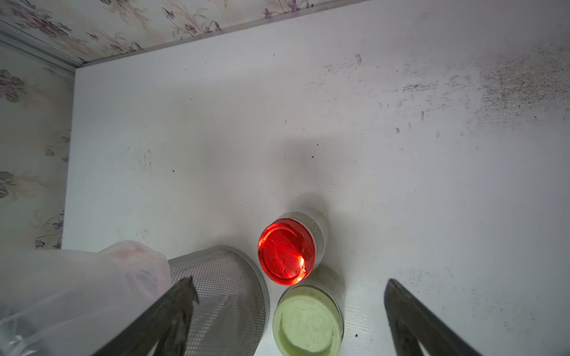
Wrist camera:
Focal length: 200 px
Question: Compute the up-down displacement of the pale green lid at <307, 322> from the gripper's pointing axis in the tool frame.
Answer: Down by 15.8 cm

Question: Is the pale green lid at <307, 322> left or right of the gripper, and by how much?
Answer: Right by 2.3 cm

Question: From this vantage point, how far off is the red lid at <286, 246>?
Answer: 21.2 cm

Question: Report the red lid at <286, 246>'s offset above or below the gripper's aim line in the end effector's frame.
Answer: Down by 6.9 cm

